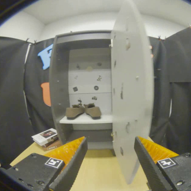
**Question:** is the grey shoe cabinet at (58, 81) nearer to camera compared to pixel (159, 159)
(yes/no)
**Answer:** No

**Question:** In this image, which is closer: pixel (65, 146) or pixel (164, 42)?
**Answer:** Pixel (65, 146)

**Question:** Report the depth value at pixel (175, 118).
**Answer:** Approx. 0.843 metres

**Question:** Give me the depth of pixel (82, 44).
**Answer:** Approx. 0.592 metres

